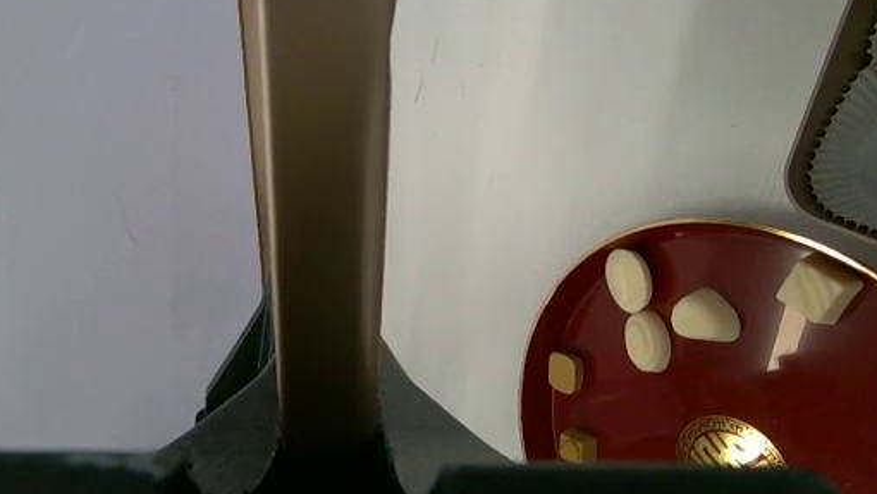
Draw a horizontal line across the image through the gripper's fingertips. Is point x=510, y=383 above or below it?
below
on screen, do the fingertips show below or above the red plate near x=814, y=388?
above
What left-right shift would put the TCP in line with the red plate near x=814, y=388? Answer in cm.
23.7 to the right
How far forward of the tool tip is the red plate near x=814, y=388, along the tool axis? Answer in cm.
8.1
